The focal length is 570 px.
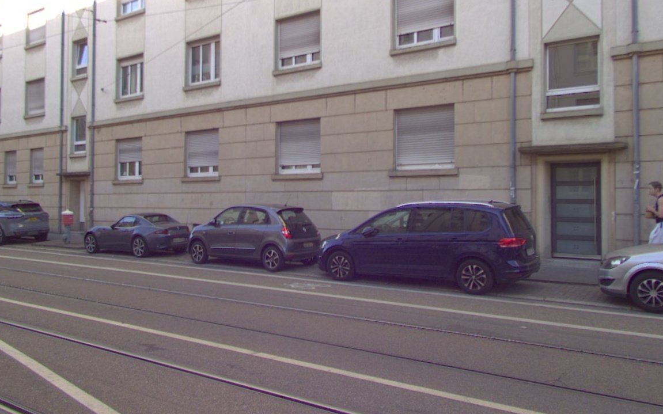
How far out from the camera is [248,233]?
1368 centimetres

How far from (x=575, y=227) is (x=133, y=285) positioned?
32.9 ft

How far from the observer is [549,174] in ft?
46.1

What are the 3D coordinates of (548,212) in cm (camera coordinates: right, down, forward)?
(501, 11, 1399)

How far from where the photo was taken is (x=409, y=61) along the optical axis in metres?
15.6

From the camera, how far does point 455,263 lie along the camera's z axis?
428 inches

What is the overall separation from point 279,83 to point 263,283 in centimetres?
846

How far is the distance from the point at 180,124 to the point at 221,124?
2.07 metres

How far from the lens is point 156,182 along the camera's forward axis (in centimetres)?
2106

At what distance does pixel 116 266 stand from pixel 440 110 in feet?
30.2

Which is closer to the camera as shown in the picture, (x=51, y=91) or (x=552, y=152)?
(x=552, y=152)

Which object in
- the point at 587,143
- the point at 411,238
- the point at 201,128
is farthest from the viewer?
the point at 201,128

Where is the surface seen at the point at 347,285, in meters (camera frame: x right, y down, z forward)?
(0.29, 1.51, 11.59)

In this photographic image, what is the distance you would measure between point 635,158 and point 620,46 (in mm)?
2351

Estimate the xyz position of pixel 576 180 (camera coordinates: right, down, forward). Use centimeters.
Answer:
(563, -61, 1399)

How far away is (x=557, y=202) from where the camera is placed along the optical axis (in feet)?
46.5

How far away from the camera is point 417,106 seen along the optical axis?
15489 mm

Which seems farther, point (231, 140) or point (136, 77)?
point (136, 77)

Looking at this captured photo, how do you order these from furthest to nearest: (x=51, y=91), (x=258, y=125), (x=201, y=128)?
(x=51, y=91), (x=201, y=128), (x=258, y=125)

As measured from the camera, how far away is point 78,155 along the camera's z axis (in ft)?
79.4

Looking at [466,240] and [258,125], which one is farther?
[258,125]

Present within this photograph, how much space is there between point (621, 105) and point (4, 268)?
46.8 ft

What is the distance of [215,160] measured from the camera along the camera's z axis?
19.7m
